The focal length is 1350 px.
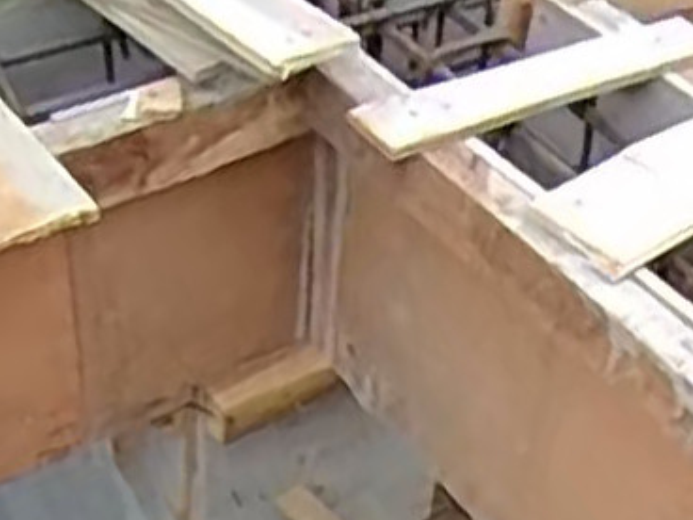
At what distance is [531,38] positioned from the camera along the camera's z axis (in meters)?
1.164

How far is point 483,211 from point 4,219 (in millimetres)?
319

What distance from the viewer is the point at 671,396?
836mm

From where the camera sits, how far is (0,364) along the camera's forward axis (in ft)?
3.416

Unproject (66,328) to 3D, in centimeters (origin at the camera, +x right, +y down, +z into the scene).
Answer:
(-21.7, 5.3, 105.9)

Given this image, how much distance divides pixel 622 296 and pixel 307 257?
41.2cm

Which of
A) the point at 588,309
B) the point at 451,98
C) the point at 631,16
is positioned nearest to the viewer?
the point at 588,309

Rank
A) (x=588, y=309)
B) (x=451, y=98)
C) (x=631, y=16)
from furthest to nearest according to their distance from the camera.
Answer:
(x=631, y=16) > (x=451, y=98) > (x=588, y=309)

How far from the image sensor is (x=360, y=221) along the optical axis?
1.111m

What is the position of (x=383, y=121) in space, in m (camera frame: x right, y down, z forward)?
(0.026, -0.100, 0.965)

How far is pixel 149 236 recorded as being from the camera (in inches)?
41.42

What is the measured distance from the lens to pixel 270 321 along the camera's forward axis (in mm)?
1250

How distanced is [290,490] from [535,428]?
1.410ft

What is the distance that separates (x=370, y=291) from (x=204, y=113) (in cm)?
24.4

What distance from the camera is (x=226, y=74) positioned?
1009 mm

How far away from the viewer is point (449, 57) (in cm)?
116.3

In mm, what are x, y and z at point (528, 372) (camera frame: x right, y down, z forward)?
(138, 85, 1024)

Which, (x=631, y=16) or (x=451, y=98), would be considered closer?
(x=451, y=98)

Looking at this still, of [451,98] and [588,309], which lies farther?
[451,98]

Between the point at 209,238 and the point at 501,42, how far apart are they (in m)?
0.309

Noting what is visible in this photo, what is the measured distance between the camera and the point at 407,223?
1.041 meters

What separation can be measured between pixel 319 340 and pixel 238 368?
0.079 meters
